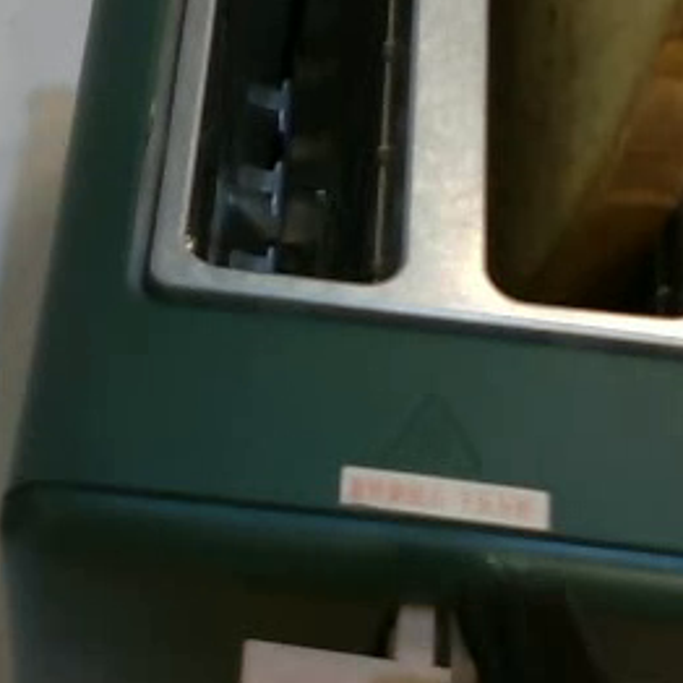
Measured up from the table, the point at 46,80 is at 0 cm.
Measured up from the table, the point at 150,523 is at 16 cm.
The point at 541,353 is 16 cm above the table.
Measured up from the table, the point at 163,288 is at 16 cm.
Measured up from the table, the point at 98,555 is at 15 cm.
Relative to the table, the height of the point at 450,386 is 16 cm.
